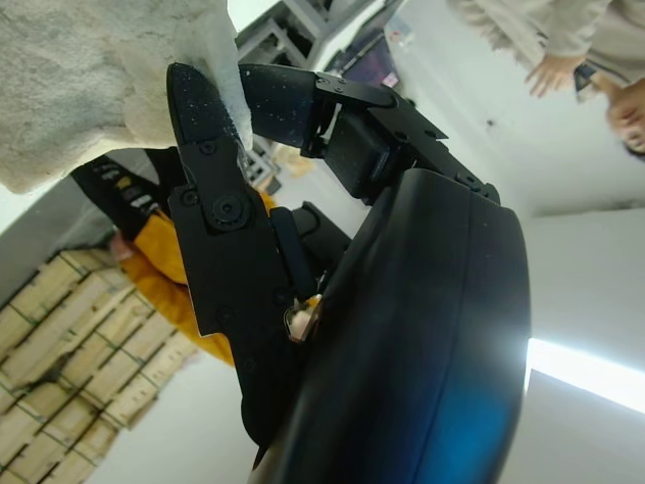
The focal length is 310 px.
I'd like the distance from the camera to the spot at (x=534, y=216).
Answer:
11 ft.
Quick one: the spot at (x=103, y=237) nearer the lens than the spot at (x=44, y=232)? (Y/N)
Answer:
N.
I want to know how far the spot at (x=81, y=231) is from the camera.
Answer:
9 ft.
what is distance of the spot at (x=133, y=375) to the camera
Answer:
10 ft.
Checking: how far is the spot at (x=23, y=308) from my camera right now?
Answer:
8 ft.
